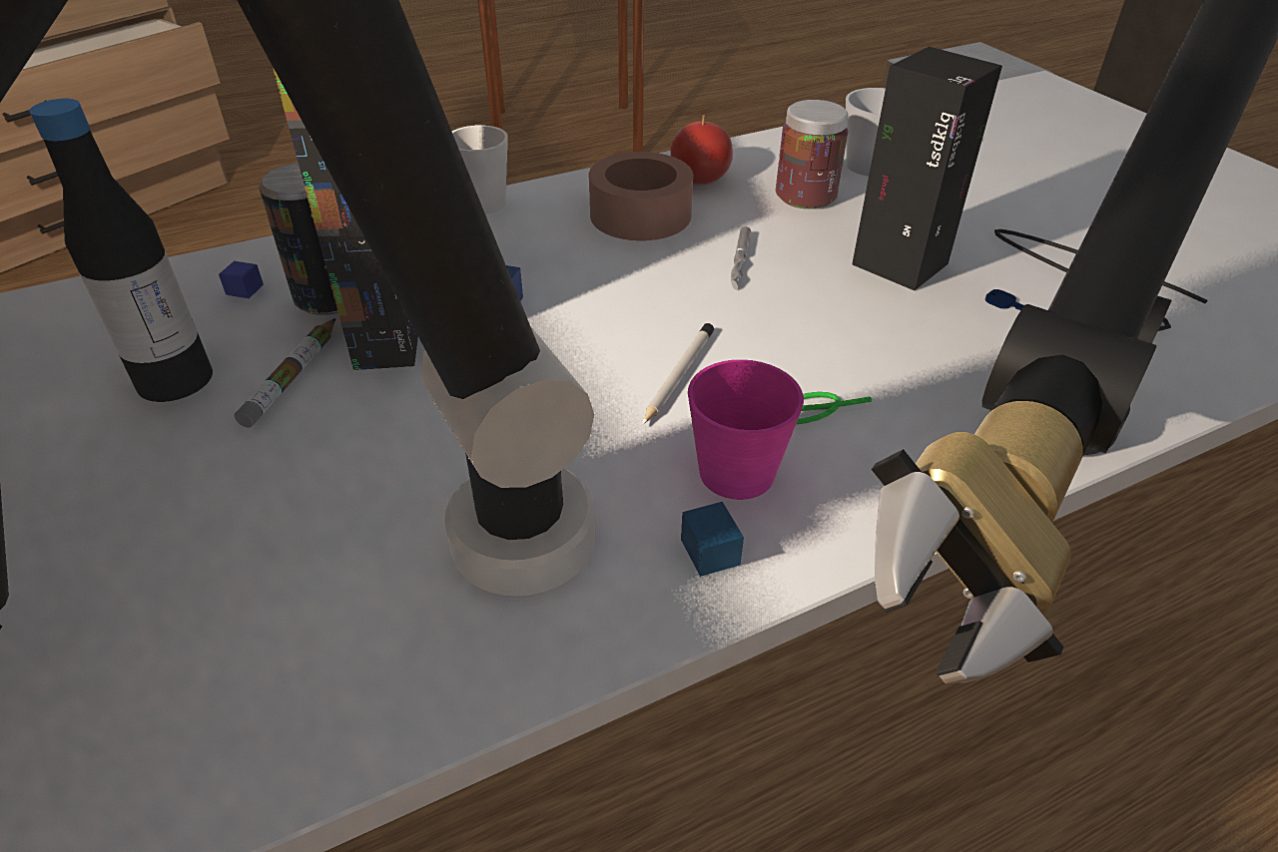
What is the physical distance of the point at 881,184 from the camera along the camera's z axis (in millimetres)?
810

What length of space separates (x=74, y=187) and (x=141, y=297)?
8.7cm

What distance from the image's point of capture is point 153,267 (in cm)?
65.2

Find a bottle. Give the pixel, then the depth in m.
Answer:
(122,262), 0.633 m

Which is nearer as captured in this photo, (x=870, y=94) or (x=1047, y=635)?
(x=1047, y=635)

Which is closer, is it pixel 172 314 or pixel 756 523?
pixel 756 523

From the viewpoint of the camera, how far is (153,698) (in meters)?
0.511

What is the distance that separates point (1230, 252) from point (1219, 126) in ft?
1.605

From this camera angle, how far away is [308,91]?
34.6cm

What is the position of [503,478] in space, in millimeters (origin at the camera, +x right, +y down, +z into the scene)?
(-77, 30, 498)

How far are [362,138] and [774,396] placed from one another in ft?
1.183

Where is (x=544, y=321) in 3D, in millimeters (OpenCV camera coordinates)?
(-86, -96, 802)

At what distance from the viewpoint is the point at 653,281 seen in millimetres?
853

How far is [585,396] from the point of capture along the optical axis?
492 mm

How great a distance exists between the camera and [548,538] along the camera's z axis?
0.560 metres

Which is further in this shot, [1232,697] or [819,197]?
[1232,697]

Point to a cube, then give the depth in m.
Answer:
(241, 279), 0.812 m

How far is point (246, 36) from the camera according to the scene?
3209mm

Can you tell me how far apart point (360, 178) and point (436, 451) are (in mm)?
324
